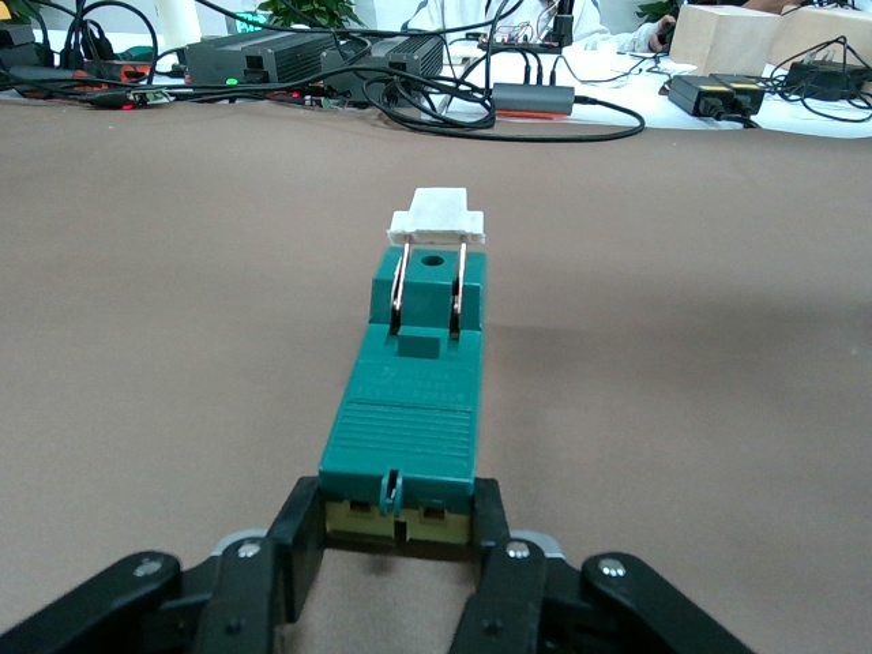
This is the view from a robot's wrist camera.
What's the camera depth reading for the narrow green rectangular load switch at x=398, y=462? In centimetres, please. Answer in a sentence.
In this image, the depth of the narrow green rectangular load switch at x=398, y=462 is roughly 14.6 centimetres.

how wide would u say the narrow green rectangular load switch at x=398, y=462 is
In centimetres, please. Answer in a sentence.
Edge to edge, the narrow green rectangular load switch at x=398, y=462 spans 4.2 centimetres.

